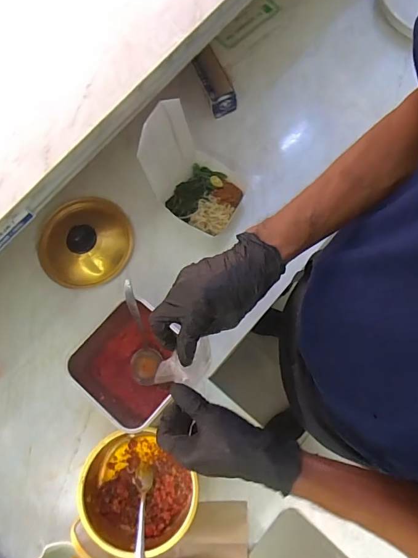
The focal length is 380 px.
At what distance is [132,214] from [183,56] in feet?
0.963

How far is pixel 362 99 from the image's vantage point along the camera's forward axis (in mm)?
790

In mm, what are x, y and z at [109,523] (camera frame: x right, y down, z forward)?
(-156, 384, 596)

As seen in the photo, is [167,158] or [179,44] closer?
[179,44]

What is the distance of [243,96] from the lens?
798 millimetres

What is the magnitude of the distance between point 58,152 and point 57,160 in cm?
1.1

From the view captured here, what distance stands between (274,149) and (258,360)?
78.3cm

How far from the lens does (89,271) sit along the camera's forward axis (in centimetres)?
71.5

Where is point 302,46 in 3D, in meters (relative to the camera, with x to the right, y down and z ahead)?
(0.202, -0.498, 0.837)

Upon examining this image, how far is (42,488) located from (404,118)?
73.4 cm

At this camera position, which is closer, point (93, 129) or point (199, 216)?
point (93, 129)

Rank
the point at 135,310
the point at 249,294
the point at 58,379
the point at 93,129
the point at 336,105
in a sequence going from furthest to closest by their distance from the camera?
the point at 336,105 → the point at 58,379 → the point at 135,310 → the point at 93,129 → the point at 249,294

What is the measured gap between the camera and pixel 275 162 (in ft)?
2.518

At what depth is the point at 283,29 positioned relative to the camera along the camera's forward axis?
83.2 cm

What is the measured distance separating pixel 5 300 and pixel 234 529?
56.4cm

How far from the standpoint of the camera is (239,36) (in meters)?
0.810

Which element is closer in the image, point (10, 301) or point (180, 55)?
point (180, 55)

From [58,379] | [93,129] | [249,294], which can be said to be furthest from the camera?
[58,379]

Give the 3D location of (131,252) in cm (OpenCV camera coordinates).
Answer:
(-14.9, -4.9, 74.9)

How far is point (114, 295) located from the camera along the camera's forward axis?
0.718m

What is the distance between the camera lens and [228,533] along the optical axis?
1.940ft

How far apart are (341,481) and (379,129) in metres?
0.341

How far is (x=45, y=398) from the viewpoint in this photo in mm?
676
